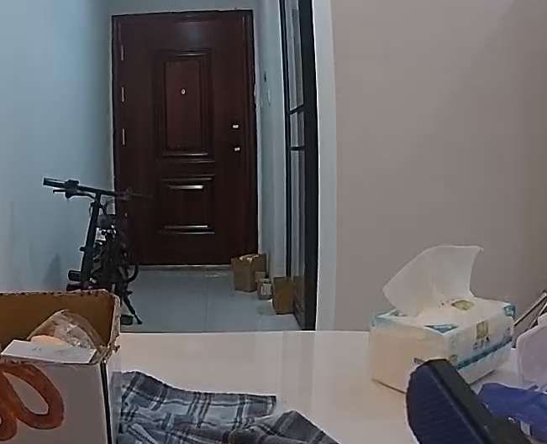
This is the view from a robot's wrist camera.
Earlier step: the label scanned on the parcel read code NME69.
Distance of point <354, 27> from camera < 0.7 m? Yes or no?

no

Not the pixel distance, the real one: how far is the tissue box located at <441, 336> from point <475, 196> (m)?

1.44

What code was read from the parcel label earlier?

NME69

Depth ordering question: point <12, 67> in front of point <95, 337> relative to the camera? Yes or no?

no

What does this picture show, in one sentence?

It shows the view across a cluttered white table toward the entryway of a home with a closed dark wooden door.

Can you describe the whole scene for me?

A white tabletop in the foreground holds an open cardboard box, some plaid cloth, a pack of tissues and a few dark blue and purple items. Behind it, a tiled entryway leads to a closed dark reddish-brown door, with a bike against the left wall and some small cardboard boxes on the floor to the right.

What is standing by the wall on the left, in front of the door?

A dark bicycle

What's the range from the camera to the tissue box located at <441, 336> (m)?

0.42

